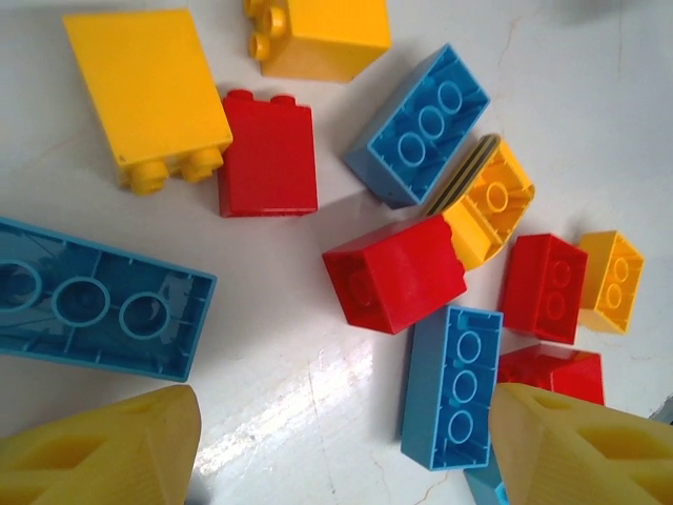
Question: From the camera, how far is the blue lego at <452, 388>?
A: 164 millimetres
B: 115 millimetres
C: 232 millimetres
Answer: A: 164 millimetres

Question: what is distance of the spot at <182, 347> to the camera
A: 120 millimetres
B: 224 millimetres
Answer: A: 120 millimetres

Question: Identify whichever of the spot at <414, 262> and the spot at <566, 481> lies farther from the camera.
A: the spot at <566, 481>
B: the spot at <414, 262>
Answer: B: the spot at <414, 262>

Question: Say the depth of the spot at <634, 357>.
A: 151 millimetres
B: 266 millimetres
Answer: B: 266 millimetres

